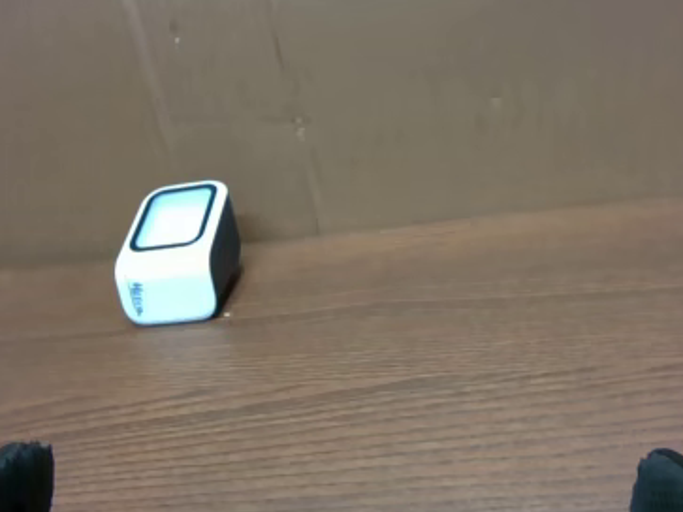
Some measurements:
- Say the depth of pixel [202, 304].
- Pixel [202, 304] sits about 52.5 centimeters away.
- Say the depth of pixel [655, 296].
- Pixel [655, 296] sits about 43.6 centimeters away.
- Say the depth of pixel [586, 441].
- Pixel [586, 441] sits about 32.8 centimeters away.
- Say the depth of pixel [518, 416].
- Pixel [518, 416] sits about 35.6 centimeters away.
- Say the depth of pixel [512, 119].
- Pixel [512, 119] sits about 56.8 centimeters away.
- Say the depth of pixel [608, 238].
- Pixel [608, 238] sits about 52.6 centimeters away.
